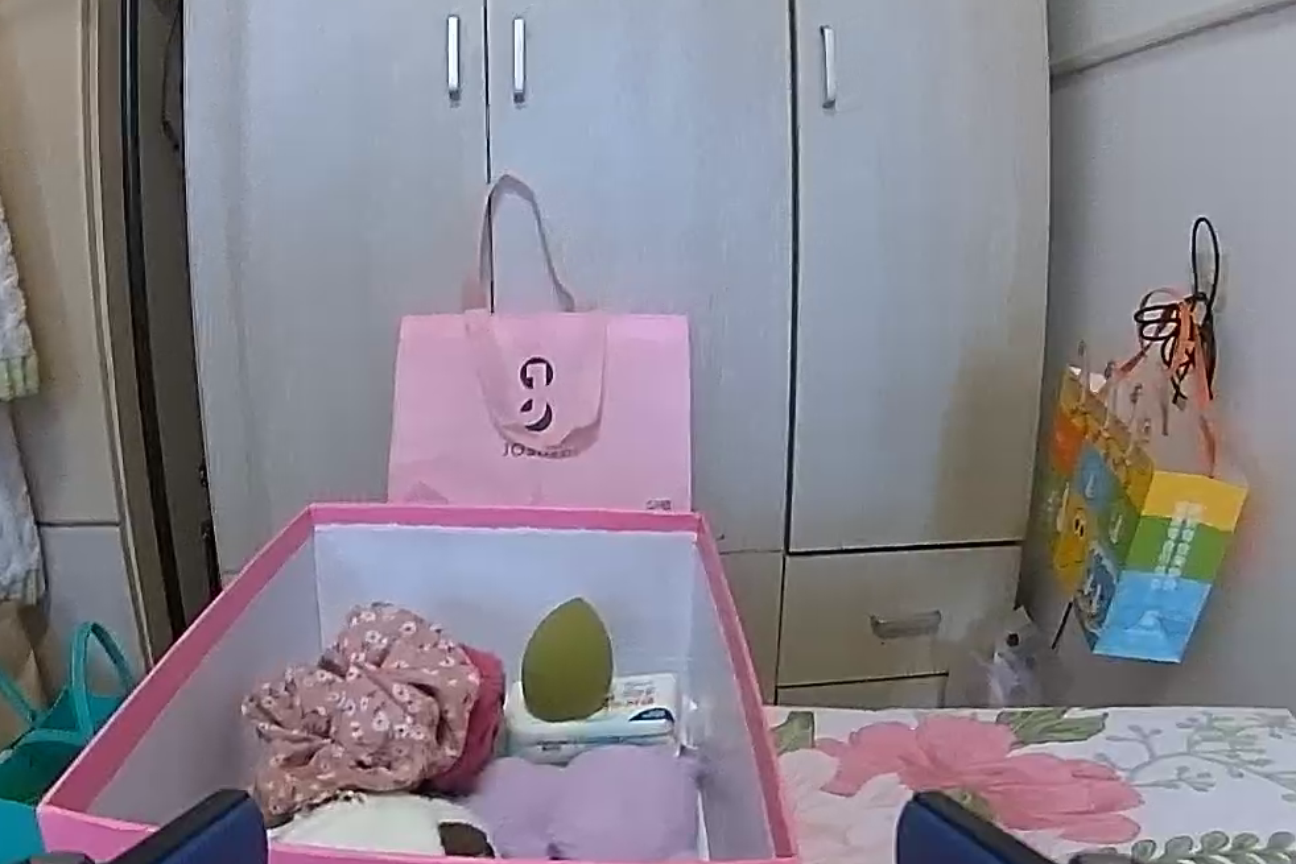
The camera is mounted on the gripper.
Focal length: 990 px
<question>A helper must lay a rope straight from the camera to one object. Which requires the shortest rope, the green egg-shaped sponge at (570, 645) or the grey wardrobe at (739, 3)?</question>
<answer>the green egg-shaped sponge</answer>
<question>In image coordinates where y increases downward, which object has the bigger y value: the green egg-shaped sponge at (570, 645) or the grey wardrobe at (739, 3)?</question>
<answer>the green egg-shaped sponge</answer>
